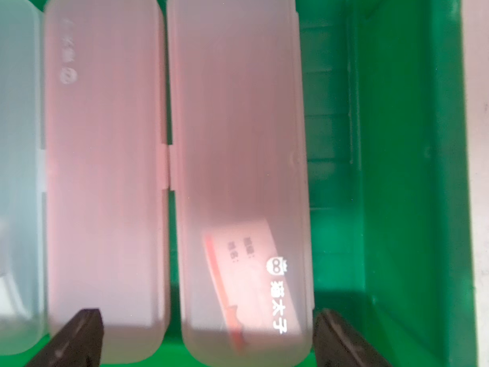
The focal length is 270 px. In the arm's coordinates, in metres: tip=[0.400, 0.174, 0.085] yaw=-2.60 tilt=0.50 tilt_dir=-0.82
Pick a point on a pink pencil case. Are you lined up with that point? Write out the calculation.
Pink pencil case: at (236, 142)
Where the gripper would land: (228, 278)
Offset right in the picture ≈ 0.005 m
Offset up in the picture ≈ 0.068 m
Picture right, in the arm's axes = (cos(yaw), sin(yaw)) = (cos(-2.60), sin(-2.60)) = (-0.857, -0.516)
Picture up, in the arm's axes = (-sin(yaw), cos(yaw)) = (0.516, -0.857)
Move = offset right × picture right + offset up × picture up = 0.005 × (-0.857, -0.516) + 0.068 × (0.516, -0.857) = (0.031, -0.061) m
New position = tip + move = (0.400, 0.174) + (0.031, -0.061) = (0.431, 0.113) m
Length of the move = √(0.031² + (-0.061)²) = 0.068 m
Lined up (within 0.02 m)? 0.068 ≥ 0.02, so no
